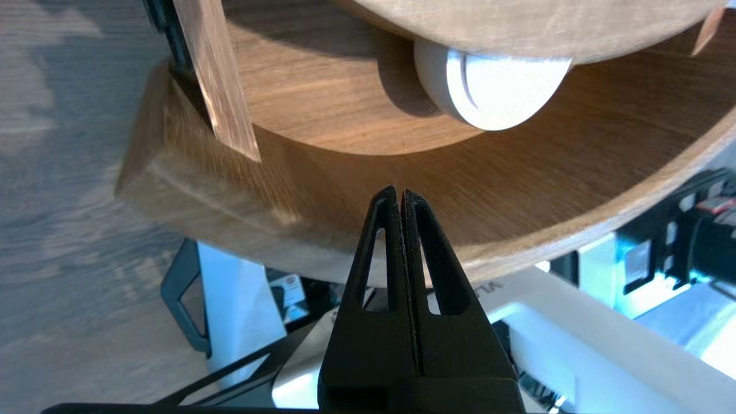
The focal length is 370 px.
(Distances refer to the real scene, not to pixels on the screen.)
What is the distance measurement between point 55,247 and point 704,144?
35.38 inches

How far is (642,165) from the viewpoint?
0.592 feet

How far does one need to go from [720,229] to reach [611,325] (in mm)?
244

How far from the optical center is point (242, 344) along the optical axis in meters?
0.646

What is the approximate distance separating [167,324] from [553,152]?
908 millimetres

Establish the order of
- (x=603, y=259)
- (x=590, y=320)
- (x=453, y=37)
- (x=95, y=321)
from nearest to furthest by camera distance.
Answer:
1. (x=453, y=37)
2. (x=590, y=320)
3. (x=603, y=259)
4. (x=95, y=321)

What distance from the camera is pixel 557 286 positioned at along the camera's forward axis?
328 mm

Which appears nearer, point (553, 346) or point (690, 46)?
point (690, 46)

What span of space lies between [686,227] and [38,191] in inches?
37.18

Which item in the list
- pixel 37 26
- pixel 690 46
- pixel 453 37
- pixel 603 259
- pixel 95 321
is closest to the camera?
pixel 453 37

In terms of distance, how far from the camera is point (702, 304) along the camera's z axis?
0.529 meters

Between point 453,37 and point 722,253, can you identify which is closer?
point 453,37

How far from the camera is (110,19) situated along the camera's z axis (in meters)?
0.553

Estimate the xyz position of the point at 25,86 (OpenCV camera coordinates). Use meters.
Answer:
(-0.506, -0.188, 0.555)

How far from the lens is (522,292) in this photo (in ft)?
1.096

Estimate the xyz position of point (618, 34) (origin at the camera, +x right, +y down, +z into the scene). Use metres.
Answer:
(0.087, -0.062, 0.127)

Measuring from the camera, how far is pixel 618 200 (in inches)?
6.70

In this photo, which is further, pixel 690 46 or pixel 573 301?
pixel 573 301

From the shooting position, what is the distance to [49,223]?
0.663 m

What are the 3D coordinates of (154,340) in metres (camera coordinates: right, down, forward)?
(-0.491, 0.297, 0.868)

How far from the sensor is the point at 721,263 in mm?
394

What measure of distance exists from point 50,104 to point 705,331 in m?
1.063
